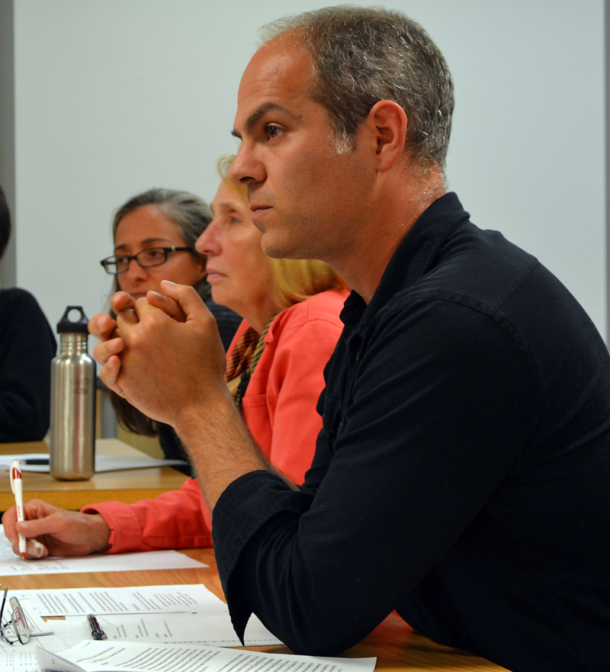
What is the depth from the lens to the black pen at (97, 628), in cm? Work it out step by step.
Edge pixels: (87, 615), (102, 640)
Physical span parallel to the image plane ≈ 2.8 cm
Span in pixels = √((102 − 87)² + (640 − 615)²) = 29 px
Focal length ≈ 2730 px
Distance = focal length × physical span ÷ span in pixels = 2730 × 2.8 ÷ 29 = 263.6 cm
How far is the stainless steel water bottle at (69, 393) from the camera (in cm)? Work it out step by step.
Edge pixels: (75, 306), (72, 480)
Physical span parallel to the image plane ≈ 21.2 cm
Span in pixels = √((75 − 72)² + (480 − 306)²) = 174 px
Distance = focal length × physical span ÷ span in pixels = 2730 × 21.2 ÷ 174 = 332.6 cm
